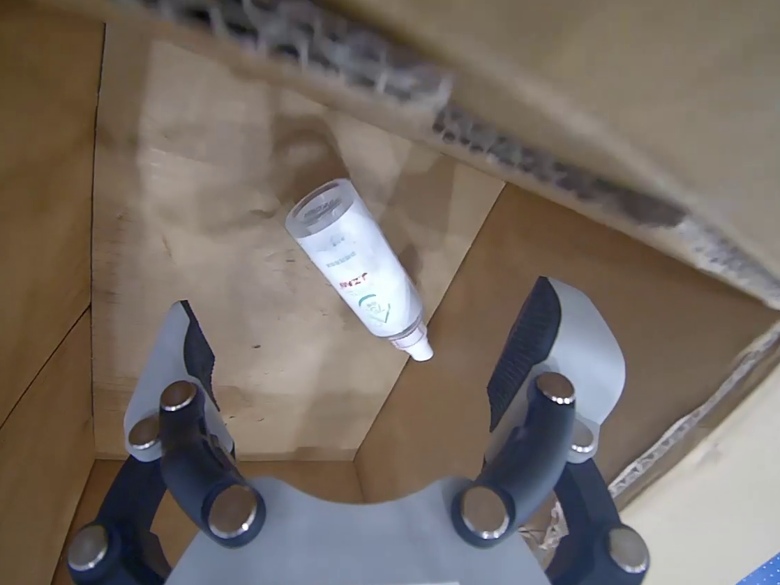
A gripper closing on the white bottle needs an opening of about 38 millimeters.
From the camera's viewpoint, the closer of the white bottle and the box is the box.
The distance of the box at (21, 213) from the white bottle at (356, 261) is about 131 millimeters.
